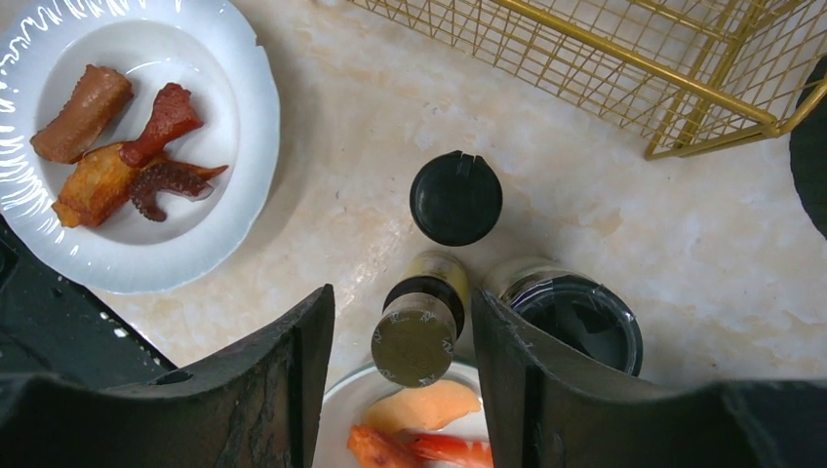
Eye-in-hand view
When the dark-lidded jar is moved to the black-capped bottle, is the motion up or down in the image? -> Up.
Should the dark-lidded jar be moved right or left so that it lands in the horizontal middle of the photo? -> Left.
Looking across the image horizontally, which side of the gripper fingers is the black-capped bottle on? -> Right.
